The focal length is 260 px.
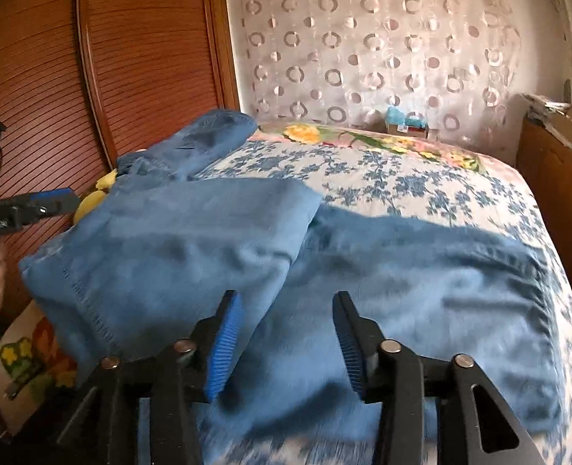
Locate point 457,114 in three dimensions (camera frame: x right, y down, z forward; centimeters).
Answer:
(126.1, -88.1, 146.2)

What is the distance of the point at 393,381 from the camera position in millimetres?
60

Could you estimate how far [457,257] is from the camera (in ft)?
0.75

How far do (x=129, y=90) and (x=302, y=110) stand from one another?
1536 mm

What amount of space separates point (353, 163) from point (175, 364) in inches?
17.74

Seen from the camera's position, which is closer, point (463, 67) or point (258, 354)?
point (258, 354)

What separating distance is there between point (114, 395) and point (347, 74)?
209.4 centimetres

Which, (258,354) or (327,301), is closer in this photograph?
(258,354)

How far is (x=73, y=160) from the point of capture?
22.58 inches

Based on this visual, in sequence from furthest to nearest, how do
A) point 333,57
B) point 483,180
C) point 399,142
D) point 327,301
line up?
point 333,57 → point 399,142 → point 483,180 → point 327,301

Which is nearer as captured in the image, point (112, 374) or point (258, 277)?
point (112, 374)

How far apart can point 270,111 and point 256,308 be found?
2223 millimetres

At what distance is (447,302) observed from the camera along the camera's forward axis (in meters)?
0.19

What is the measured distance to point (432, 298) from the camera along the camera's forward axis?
0.19 metres

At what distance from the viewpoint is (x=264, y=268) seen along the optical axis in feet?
0.69

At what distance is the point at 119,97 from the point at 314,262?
35.83 inches

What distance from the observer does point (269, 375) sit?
5.59 inches

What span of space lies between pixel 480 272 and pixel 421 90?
1864 mm

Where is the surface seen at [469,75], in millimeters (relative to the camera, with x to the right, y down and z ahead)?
(1305, -1126, 1244)

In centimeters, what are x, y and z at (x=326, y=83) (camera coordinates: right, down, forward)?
(31.3, -115.9, 176.6)

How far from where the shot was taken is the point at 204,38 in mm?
958

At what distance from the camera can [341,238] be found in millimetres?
261

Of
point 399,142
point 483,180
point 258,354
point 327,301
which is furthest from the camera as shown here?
point 399,142
